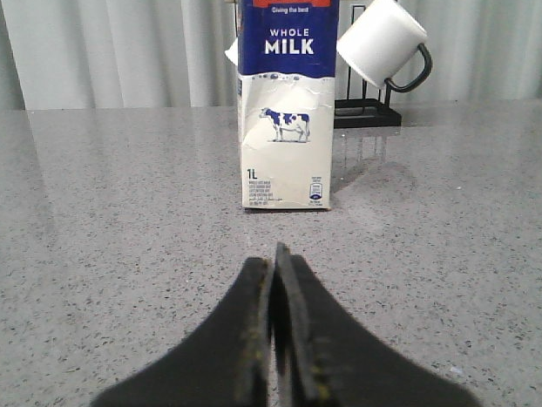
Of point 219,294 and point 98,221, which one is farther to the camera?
point 98,221

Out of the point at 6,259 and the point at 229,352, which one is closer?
the point at 229,352

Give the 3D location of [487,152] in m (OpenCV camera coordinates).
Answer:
(0.245, -0.058, 0.484)

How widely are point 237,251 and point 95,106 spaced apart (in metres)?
0.58

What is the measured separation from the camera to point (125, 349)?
22.1 cm

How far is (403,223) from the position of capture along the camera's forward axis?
13.15 inches

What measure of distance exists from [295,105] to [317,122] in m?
0.02

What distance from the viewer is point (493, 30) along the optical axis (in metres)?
0.70

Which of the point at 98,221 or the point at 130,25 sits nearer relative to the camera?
the point at 98,221

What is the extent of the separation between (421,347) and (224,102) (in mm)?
623

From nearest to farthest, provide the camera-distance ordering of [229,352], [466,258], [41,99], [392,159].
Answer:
1. [229,352]
2. [466,258]
3. [392,159]
4. [41,99]

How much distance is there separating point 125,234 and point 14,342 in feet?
0.38

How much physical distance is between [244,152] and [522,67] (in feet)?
2.07

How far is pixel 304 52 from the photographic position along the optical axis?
0.30 m

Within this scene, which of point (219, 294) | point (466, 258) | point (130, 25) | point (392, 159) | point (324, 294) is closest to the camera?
point (324, 294)

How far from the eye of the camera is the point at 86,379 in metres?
0.20

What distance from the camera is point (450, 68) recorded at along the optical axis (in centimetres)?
73.4

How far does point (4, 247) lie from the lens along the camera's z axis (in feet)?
1.04

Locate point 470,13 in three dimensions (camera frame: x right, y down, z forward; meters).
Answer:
(0.327, -0.312, 0.695)

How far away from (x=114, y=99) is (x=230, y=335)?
756 mm

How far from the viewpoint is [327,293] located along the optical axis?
9.6cm

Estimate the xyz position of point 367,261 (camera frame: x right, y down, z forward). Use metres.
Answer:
(0.064, 0.038, 0.287)

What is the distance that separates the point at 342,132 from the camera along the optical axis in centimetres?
58.0
